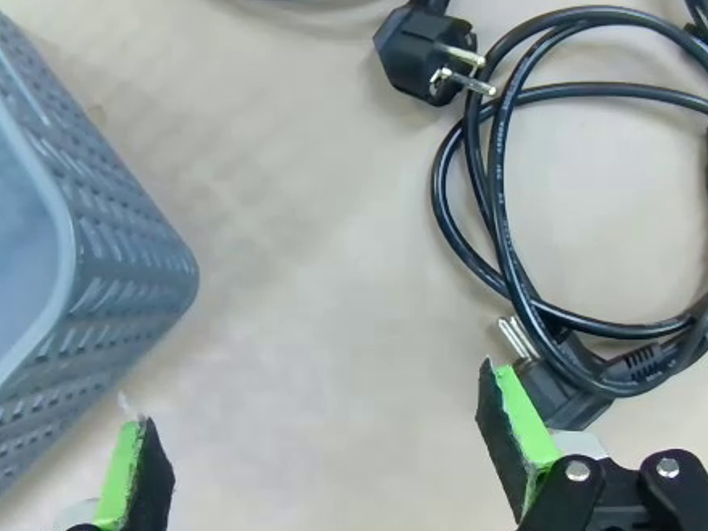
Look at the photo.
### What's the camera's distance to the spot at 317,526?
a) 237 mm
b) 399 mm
a)

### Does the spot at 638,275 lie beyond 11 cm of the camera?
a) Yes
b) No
a)

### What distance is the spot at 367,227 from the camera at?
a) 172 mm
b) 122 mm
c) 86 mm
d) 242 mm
d)

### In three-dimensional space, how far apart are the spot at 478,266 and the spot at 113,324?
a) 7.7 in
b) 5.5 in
b)

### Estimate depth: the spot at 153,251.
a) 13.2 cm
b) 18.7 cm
b)

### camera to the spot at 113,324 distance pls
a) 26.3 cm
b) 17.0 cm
b)

